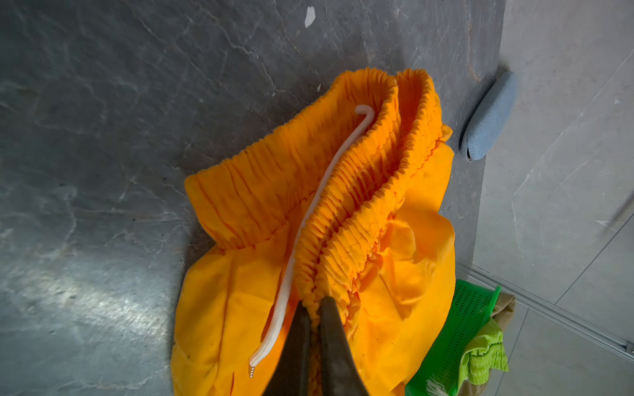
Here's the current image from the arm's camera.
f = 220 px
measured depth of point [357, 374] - 6.3 centimetres.
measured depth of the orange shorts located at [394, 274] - 13.7 centimetres.
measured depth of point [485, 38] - 29.2 centimetres.
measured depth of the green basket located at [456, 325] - 54.0 centimetres.
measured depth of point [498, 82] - 34.8 centimetres.
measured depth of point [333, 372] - 6.4 centimetres.
